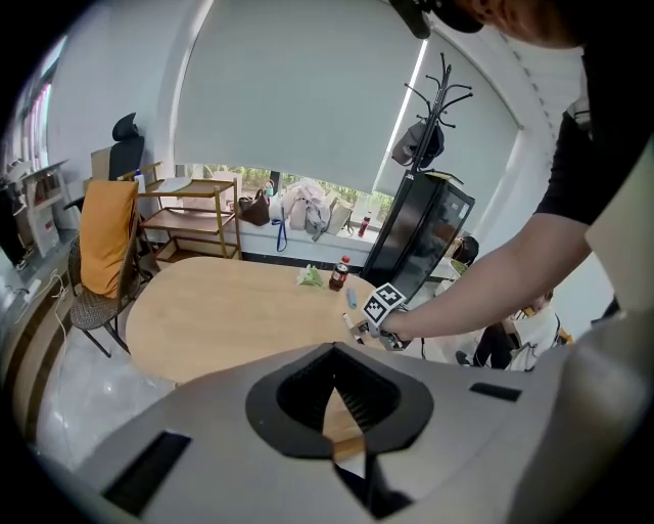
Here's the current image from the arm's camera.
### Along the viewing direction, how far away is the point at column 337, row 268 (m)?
Roughly 0.59 m from the viewpoint.

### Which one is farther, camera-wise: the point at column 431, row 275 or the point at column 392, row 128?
The point at column 431, row 275, by depth.

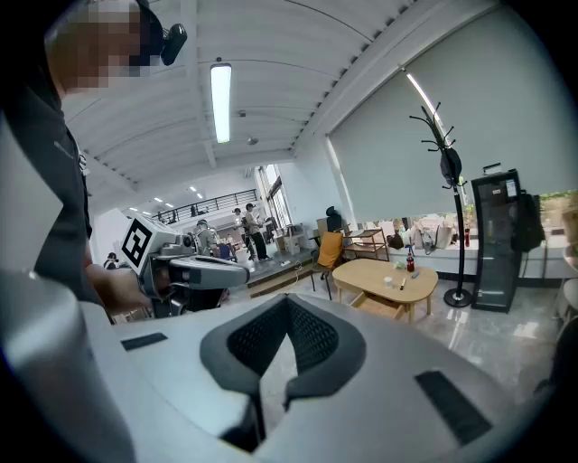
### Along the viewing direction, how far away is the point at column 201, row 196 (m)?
Roughly 4.06 m from the viewpoint.

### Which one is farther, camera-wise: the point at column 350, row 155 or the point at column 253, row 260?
The point at column 253, row 260, by depth.

